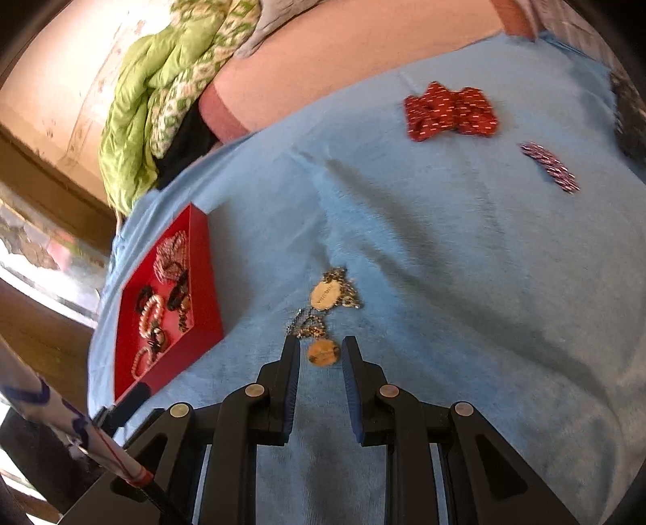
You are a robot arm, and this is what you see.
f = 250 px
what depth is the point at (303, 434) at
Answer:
13.6 centimetres
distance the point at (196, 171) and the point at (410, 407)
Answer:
59.7 centimetres
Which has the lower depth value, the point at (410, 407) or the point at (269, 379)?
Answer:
The point at (410, 407)
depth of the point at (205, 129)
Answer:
50.9 centimetres
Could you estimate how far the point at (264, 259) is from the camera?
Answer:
23.4 centimetres
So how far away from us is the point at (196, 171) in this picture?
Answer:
48.6 centimetres
